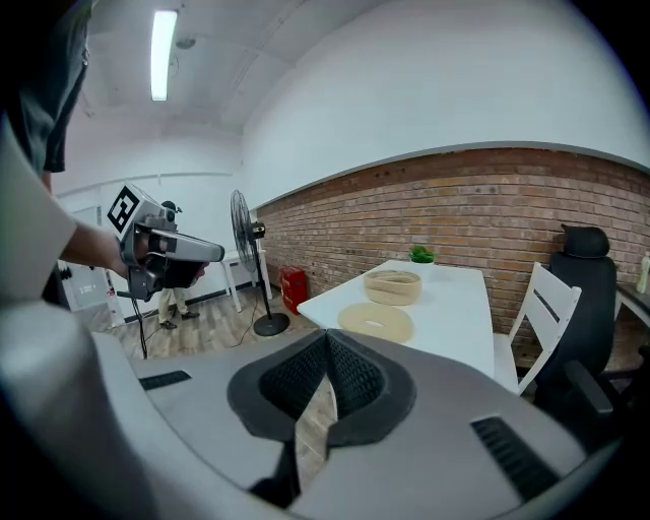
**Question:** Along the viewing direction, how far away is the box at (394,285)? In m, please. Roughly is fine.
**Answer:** approximately 0.50 m

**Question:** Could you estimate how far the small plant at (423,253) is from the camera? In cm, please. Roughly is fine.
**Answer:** approximately 63 cm

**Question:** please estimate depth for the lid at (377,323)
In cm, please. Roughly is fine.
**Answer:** approximately 42 cm

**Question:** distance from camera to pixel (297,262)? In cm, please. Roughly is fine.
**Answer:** approximately 201 cm

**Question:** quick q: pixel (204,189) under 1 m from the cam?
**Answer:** no

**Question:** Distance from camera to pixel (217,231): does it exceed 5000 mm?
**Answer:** no

